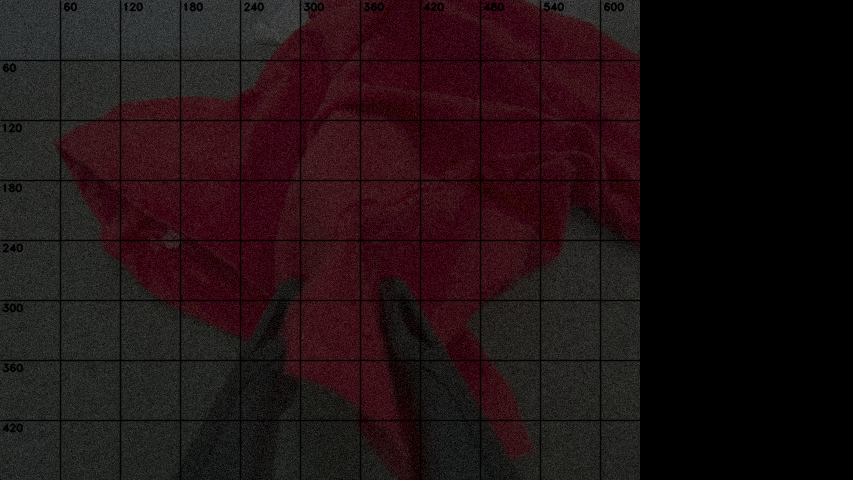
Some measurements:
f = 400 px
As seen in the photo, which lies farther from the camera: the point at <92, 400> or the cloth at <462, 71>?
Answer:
Probably the cloth at <462, 71>.
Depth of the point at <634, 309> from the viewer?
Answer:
155 mm from the camera.
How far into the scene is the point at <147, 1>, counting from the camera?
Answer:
About 413 mm.
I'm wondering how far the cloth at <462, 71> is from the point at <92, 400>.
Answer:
About 199 mm apart.
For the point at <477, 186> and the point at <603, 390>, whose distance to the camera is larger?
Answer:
It would be the point at <477, 186>.
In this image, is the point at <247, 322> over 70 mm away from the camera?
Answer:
yep
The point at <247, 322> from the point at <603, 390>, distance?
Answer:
They're about 124 mm apart.
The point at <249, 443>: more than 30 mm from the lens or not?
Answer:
yep
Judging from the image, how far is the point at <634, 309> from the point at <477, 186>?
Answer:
It comes to 79 mm.
